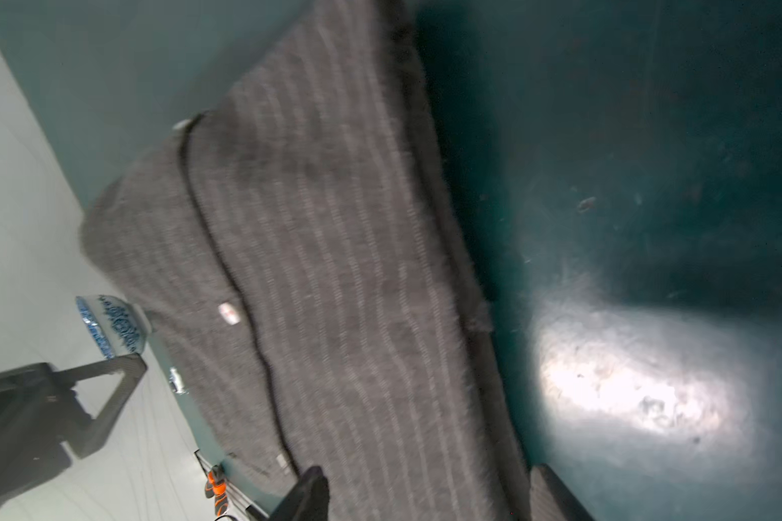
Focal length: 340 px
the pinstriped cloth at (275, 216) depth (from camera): 140 mm
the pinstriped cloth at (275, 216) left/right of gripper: left
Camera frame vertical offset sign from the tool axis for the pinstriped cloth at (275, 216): up
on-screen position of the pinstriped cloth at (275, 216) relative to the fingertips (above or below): above
